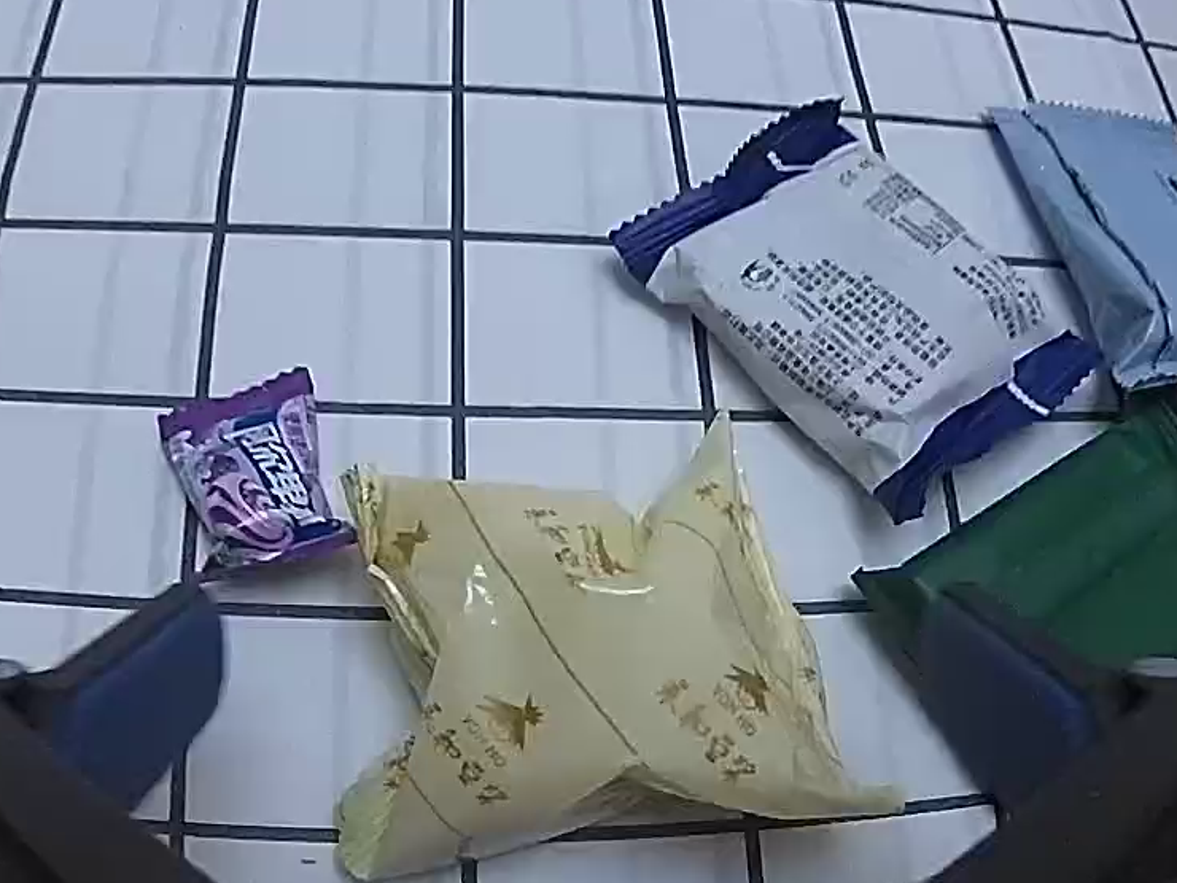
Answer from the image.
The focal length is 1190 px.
Operator: To guide a person at the camera from the small purple candy at (255,471) to the white-and-navy packet at (850,311), do I say go right or left?
Robot: right
Operator: In a horizontally mirrored copy of this shot, the dark green packet at (1082,544) sits on which side of the pale yellow packet at (587,656), left or right?
Robot: left
Operator: Reading the picture like a line of English text, which of the white-and-navy packet at (850,311) or the small purple candy at (255,471) would you reach last?
Robot: the white-and-navy packet
Operator: With the gripper at the image centre, which of its sides is more likely to bump the light blue packet at (1142,247), right or left?
Robot: right
Operator: Would choosing the light blue packet at (1142,247) be an error if the request was for whichever of the light blue packet at (1142,247) and the pale yellow packet at (587,656) is further right in the image?
Robot: no
